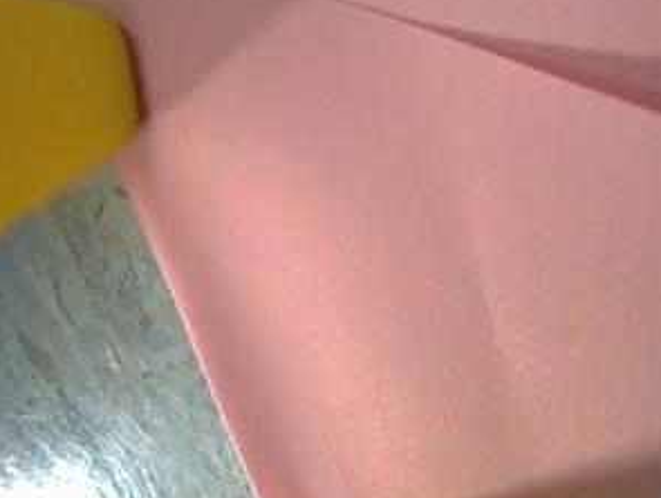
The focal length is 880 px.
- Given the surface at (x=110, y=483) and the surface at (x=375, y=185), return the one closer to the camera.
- the surface at (x=375, y=185)
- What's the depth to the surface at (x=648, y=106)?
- about 6.2 cm
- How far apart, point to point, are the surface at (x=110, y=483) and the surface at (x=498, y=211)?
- about 8.0 cm
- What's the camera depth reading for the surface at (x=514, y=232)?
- about 7.1 cm
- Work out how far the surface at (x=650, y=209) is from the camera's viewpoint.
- about 6.3 cm
